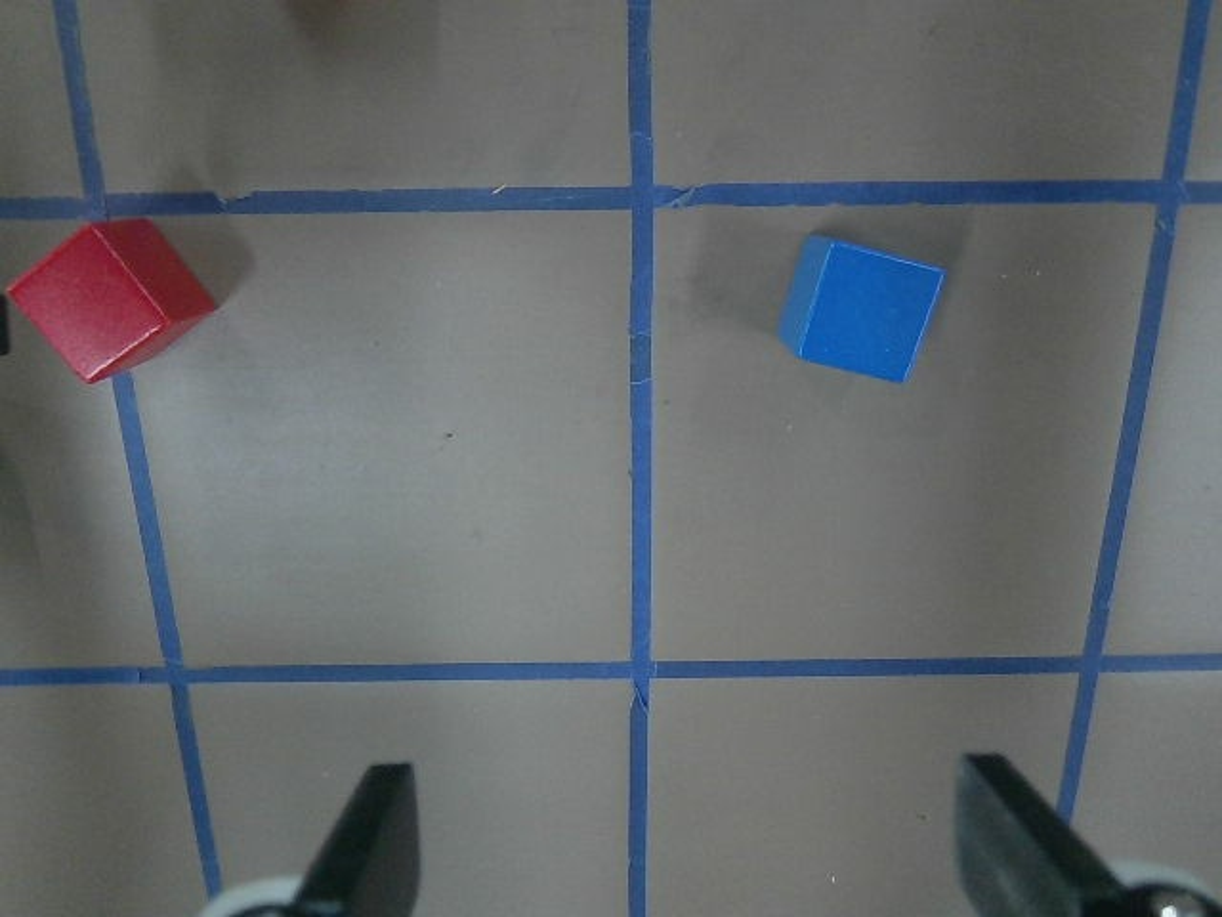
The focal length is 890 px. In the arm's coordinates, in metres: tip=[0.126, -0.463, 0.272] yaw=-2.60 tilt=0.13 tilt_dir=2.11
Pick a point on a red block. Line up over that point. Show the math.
Red block: at (111, 297)
Spot straight below the gripper: (639, 443)
Offset right in the image ≈ -0.215 m
Offset up in the image ≈ 0.079 m
Image right, in the arm's axes = (cos(yaw), sin(yaw)) = (cos(-2.60), sin(-2.60)) = (-0.857, -0.516)
Image up, in the arm's axes = (-sin(yaw), cos(yaw)) = (0.516, -0.857)
Move = offset right · image right + offset up · image up = -0.215 · (-0.857, -0.516) + 0.079 · (0.516, -0.857) = (0.225, 0.043) m
New position = tip + move = (0.126, -0.463) + (0.225, 0.043) = (0.351, -0.420) m
Length of the move = √(0.225² + 0.043²) = 0.229 m
Already lined up (within 0.02 m)? 0.229 ≥ 0.02, so no
